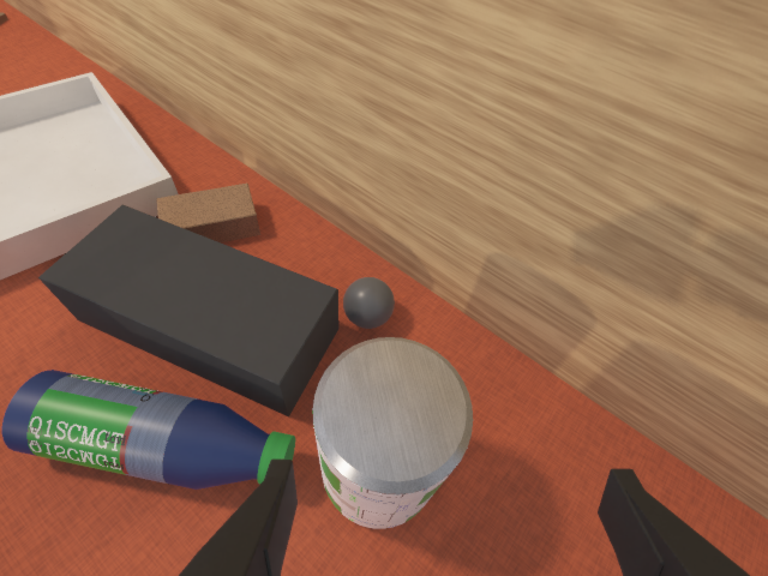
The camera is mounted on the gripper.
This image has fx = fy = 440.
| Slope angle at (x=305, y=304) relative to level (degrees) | 0 |
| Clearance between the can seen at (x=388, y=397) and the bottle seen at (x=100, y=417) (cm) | 1.7 |
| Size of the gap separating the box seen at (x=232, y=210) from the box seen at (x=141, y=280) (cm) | 0.6 |
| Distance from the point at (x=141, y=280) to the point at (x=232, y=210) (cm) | 10.8 |
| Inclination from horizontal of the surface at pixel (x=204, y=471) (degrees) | 54 |
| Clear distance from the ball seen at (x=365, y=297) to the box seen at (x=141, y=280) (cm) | 0.6 |
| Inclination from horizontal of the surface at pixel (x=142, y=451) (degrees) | 37 |
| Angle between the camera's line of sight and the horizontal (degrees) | 54 |
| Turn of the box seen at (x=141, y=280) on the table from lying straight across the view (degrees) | 23 |
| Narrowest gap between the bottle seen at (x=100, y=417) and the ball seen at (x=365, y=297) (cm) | 9.4 |
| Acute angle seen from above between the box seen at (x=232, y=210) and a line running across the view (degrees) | 20 |
